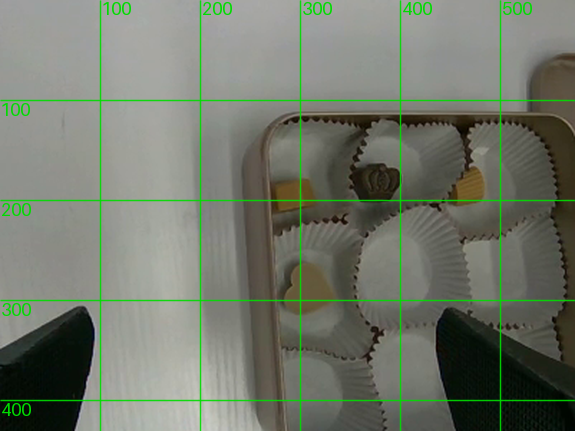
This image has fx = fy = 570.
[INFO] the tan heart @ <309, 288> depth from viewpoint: 12.5 inches.
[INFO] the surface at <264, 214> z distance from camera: 11.4 inches.
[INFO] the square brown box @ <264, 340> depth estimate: 11.7 inches.
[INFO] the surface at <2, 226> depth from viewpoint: 11.6 inches.
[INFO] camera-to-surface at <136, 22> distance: 12.7 inches.
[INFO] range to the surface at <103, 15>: 12.5 inches.
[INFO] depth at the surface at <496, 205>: 14.2 inches.
